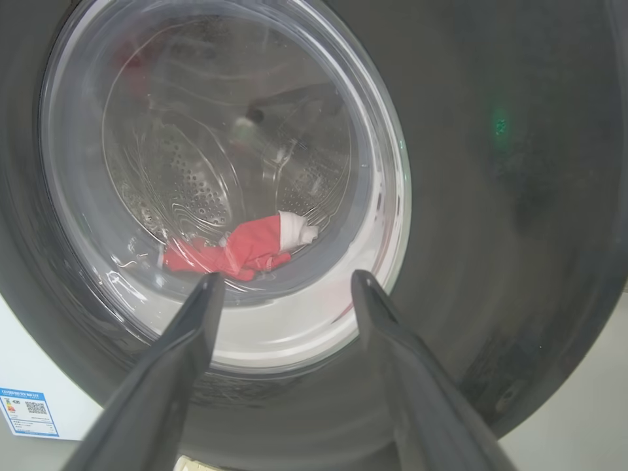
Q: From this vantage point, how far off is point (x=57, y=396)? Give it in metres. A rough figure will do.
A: About 0.40 m
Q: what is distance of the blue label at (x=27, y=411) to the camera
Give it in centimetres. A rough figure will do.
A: About 40 cm
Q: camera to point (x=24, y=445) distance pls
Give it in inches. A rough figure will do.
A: About 17 in
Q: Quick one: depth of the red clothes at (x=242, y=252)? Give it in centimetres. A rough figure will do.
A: About 42 cm
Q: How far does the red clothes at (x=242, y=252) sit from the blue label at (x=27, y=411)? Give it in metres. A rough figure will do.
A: About 0.39 m
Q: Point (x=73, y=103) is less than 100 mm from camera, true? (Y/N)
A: N
